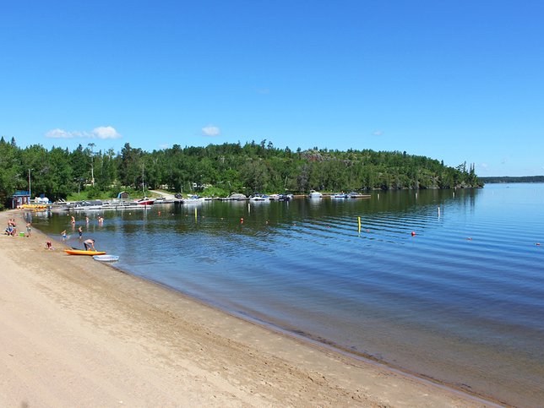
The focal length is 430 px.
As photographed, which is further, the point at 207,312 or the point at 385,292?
the point at 385,292

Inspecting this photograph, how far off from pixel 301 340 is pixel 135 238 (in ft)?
140

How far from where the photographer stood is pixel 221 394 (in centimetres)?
1228

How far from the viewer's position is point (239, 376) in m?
13.9

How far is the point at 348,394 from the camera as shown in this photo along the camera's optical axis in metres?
13.2

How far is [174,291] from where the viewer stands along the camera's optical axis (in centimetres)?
2797

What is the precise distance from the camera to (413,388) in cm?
1417

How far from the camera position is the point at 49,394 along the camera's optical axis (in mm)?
11427

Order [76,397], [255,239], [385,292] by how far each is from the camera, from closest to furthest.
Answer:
[76,397], [385,292], [255,239]

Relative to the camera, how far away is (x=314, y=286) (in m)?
30.2

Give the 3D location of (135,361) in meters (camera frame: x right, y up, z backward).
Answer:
(-4.57, -5.29, -14.28)

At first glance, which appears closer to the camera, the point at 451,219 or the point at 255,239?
the point at 255,239

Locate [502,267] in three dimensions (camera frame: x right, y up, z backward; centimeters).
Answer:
(1915, -528, -3589)

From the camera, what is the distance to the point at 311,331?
2062 centimetres

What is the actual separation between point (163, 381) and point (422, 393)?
8215 millimetres

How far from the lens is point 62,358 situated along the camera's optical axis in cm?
1396

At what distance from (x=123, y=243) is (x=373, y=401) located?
44626mm

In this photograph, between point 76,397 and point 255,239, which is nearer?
point 76,397

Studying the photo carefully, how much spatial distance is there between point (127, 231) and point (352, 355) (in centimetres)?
5493

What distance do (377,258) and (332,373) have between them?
27.3 metres

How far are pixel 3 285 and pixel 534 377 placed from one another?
26.3m

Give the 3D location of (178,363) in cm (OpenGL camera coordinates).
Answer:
(-318, -544, -1455)

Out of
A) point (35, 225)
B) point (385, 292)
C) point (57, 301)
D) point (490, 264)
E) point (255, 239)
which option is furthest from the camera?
point (35, 225)
